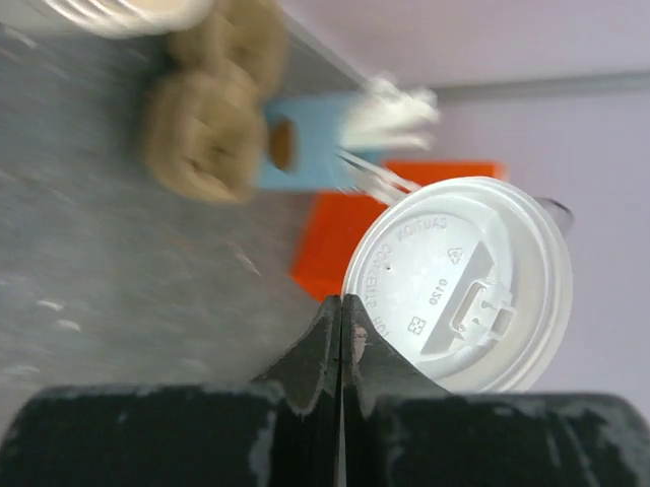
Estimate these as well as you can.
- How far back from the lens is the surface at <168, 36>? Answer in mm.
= 438
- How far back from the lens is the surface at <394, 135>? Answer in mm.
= 500
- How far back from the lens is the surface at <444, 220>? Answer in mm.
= 158
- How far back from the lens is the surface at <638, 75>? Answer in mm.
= 683
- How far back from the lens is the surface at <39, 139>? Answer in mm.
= 348
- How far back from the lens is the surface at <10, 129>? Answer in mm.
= 331
